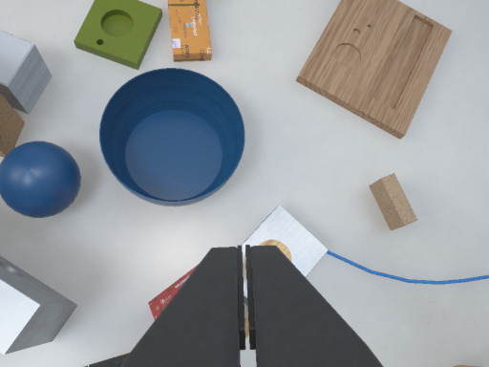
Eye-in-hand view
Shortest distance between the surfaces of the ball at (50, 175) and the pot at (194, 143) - 2.6 cm
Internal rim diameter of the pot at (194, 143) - 12.3 cm
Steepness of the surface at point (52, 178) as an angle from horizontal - 35°
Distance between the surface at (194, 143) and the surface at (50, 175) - 14.1 cm
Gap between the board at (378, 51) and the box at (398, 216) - 5.5 cm
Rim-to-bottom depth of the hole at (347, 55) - 0.3 cm
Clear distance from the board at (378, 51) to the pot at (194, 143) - 10.0 cm
